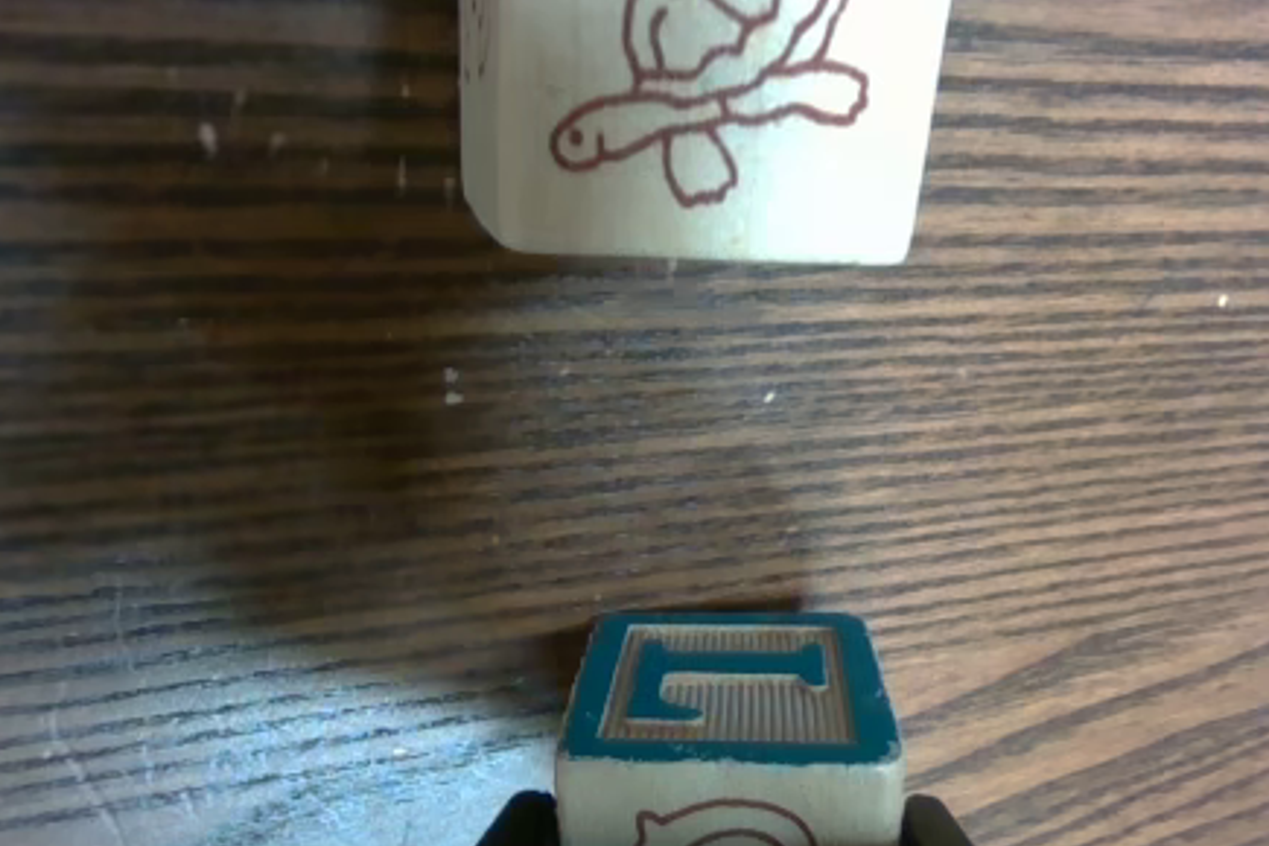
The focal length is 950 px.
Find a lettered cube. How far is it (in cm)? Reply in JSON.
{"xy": [733, 751], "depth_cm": 8.1}
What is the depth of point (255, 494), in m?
0.090
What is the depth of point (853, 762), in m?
0.079
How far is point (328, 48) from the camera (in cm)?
7.8
